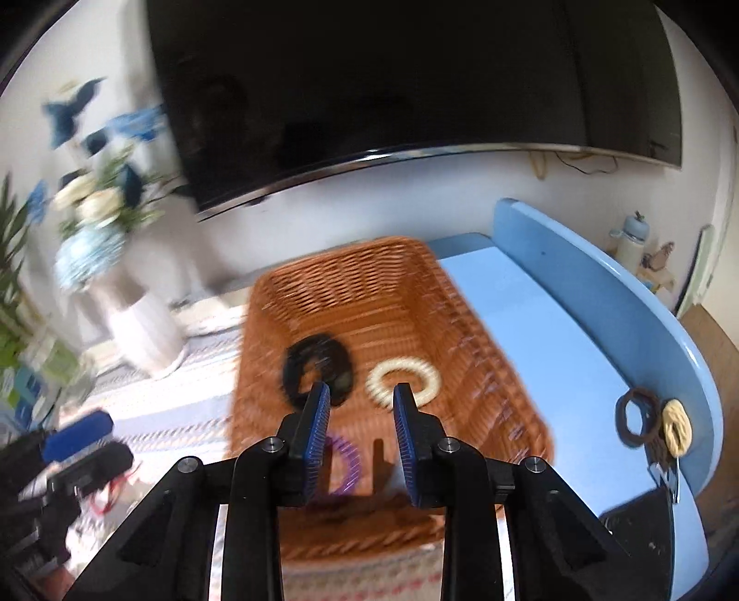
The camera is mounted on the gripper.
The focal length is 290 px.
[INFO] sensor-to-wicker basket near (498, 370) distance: 166 millimeters.
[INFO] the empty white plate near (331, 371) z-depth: Not in this picture.
